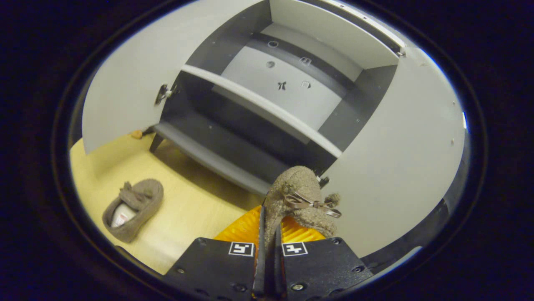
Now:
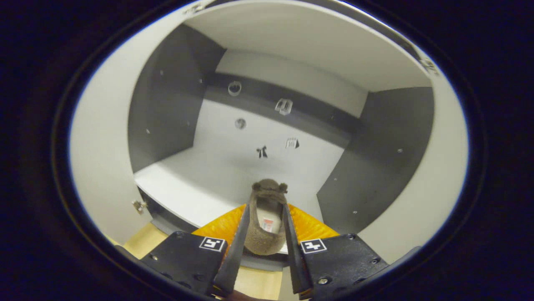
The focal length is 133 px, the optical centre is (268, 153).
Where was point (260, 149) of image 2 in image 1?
[281, 83]
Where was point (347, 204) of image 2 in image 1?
[349, 119]
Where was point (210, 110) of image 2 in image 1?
[248, 52]
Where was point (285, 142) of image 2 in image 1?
[300, 83]
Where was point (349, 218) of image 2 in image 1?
[353, 123]
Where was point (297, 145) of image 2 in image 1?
[309, 86]
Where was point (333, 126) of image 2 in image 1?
[335, 81]
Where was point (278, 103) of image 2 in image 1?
[301, 58]
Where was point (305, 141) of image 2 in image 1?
[315, 85]
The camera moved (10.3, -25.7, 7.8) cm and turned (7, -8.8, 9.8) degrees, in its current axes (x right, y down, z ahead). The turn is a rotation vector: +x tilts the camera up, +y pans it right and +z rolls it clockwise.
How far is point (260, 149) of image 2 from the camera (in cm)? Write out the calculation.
In image 1: (281, 83)
Lens distortion: too large to triangulate
Depth by eye ≈ 42.7 cm
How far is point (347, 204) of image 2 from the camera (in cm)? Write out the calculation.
In image 1: (349, 119)
Lens distortion: too large to triangulate
Depth by eye ≈ 24.5 cm
